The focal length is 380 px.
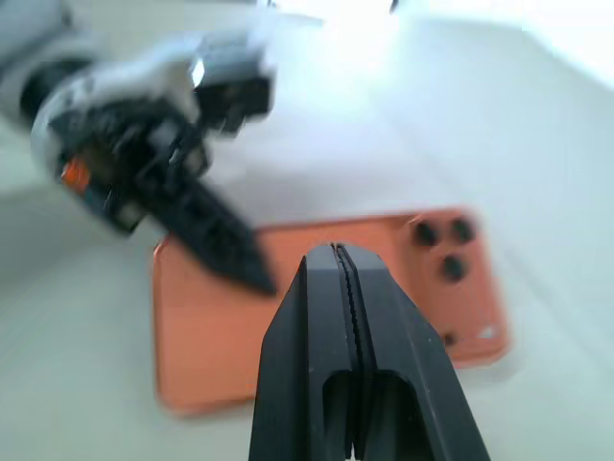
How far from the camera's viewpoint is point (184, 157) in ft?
0.56

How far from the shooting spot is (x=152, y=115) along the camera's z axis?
166 mm

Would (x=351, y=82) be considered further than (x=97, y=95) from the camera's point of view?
Yes

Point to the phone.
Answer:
[221,336]

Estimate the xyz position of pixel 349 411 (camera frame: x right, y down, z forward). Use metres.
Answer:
(0.008, 0.030, 0.062)

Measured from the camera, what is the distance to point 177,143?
168 millimetres

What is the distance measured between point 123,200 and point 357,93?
277 mm

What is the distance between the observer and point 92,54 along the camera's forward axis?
0.18 meters

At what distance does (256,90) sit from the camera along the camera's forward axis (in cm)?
18.8

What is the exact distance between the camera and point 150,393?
0.521 feet

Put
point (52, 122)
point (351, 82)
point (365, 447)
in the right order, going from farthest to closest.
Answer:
point (351, 82)
point (52, 122)
point (365, 447)

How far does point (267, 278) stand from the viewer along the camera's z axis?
0.550 ft

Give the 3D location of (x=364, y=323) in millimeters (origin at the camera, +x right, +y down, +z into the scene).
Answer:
(11, 16, 65)

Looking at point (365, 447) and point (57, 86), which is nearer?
point (365, 447)

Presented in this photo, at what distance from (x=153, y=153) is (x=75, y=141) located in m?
0.03

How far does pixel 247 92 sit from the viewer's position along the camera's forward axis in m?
0.19

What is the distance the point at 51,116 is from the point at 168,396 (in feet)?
0.40

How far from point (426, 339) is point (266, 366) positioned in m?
0.03
